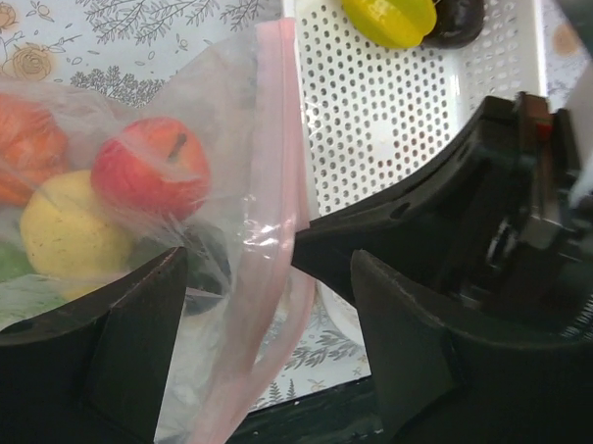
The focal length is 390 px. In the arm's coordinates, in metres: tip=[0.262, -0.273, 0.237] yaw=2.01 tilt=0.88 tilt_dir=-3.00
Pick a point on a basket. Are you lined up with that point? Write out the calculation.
Basket: at (382, 108)
Where the gripper would land if it went straight down: (193, 222)
Offset right in the picture: about 0.188 m
Offset up in the picture: about 0.113 m
Picture right, in the arm's axes = (cos(yaw), sin(yaw)) = (cos(2.01), sin(2.01)) = (-0.425, 0.905)
Picture up, in the arm's axes = (-sin(yaw), cos(yaw)) = (-0.905, -0.425)
Move = offset right * picture right + offset up * picture up = 0.188 * (-0.425, 0.905) + 0.113 * (-0.905, -0.425) = (-0.182, 0.122) m
Target = tip + move = (0.262, -0.273) + (-0.182, 0.122) = (0.080, -0.151) m
Distance to move = sqrt((-0.182)^2 + 0.122^2) = 0.219 m
Lined up (within 0.02 m)? 0.219 >= 0.02, so no
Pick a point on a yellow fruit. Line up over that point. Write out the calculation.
Yellow fruit: at (71, 240)
Where the gripper would land if it went straight down: (193, 222)
Offset right in the picture: about -0.088 m
Offset up in the picture: about -0.004 m
Picture right, in the arm's axes = (cos(yaw), sin(yaw)) = (cos(2.01), sin(2.01)) = (-0.425, 0.905)
Picture up, in the arm's axes = (-sin(yaw), cos(yaw)) = (-0.905, -0.425)
Move = offset right * picture right + offset up * picture up = -0.088 * (-0.425, 0.905) + (-0.004) * (-0.905, -0.425) = (0.041, -0.078) m
Target = tip + move = (0.262, -0.273) + (0.041, -0.078) = (0.303, -0.351) m
Distance to move = sqrt(0.041^2 + (-0.078)^2) = 0.088 m
Lined up already (within 0.02 m)? 0.088 >= 0.02, so no
